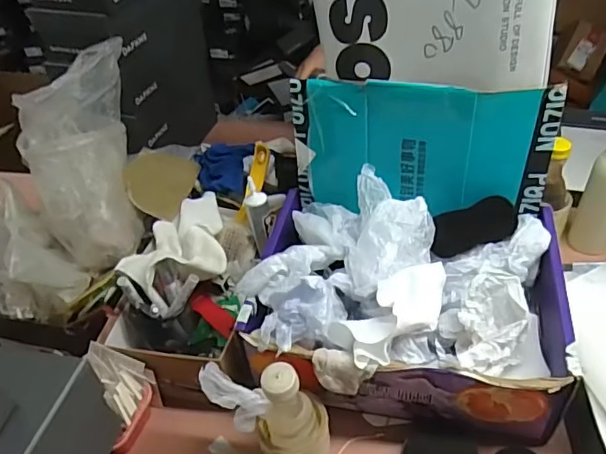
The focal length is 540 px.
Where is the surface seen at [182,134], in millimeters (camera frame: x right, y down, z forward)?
(-273, -209, 1211)

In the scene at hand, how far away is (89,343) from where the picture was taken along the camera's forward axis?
0.73 m

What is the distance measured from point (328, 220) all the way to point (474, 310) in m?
0.25

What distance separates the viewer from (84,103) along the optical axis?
824mm

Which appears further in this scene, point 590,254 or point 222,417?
point 590,254

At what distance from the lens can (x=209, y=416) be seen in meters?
0.77

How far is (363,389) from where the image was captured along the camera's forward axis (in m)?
0.68

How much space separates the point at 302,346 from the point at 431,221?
0.805ft

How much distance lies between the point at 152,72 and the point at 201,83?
0.19m

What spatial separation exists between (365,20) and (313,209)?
1.004ft

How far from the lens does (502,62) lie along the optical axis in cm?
65.0

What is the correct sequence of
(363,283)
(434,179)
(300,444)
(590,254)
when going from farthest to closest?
(590,254) → (434,179) → (363,283) → (300,444)

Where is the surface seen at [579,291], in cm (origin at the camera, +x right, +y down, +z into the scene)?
(40.3, 9.4, 78.2)

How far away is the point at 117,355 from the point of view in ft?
2.41

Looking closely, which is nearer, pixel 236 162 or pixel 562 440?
pixel 562 440

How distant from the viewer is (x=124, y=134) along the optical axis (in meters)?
0.89

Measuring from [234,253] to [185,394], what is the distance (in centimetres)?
23.3

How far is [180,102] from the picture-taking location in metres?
1.18

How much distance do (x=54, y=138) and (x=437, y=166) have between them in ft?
1.84

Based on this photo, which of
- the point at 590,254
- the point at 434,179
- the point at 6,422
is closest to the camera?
the point at 6,422

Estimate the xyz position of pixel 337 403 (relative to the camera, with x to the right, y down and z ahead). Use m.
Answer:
(0.046, 0.235, 0.712)

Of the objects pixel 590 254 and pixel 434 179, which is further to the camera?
pixel 590 254

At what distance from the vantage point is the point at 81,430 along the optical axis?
1.255 ft
